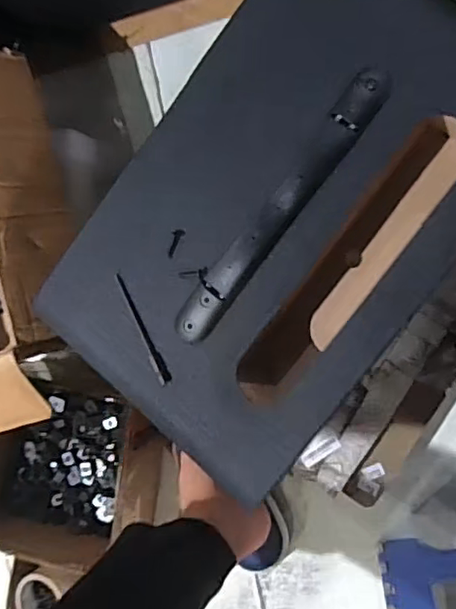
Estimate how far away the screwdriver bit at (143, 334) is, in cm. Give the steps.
Edge pixels: (115, 277), (168, 384)
Actual size ≈ 9.9 cm
Size in pixels = √((168 - 115)² + (384 - 277)²) = 119 px
Focal length ≈ 580 px
Depth = focal length × actual size / size in pixels = 580 × 9.9 / 119 = 48.3 cm
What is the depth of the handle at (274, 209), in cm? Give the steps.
Edge pixels: (383, 71), (180, 336)
Actual size ≈ 26.1 cm
Size in pixels = √((383 - 180)² + (336 - 71)²) = 334 px
Depth = focal length × actual size / size in pixels = 580 × 26.1 / 334 = 45.3 cm
